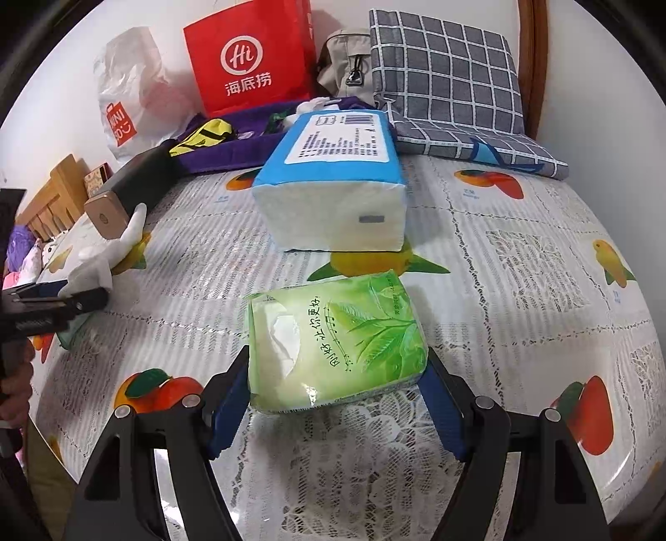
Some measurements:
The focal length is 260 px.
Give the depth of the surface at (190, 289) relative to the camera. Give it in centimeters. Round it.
16
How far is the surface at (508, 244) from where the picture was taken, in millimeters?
166
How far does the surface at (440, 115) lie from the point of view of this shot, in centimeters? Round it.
32
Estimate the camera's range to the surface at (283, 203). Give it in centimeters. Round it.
14
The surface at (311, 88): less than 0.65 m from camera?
yep
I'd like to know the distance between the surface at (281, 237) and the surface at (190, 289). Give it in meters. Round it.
0.08
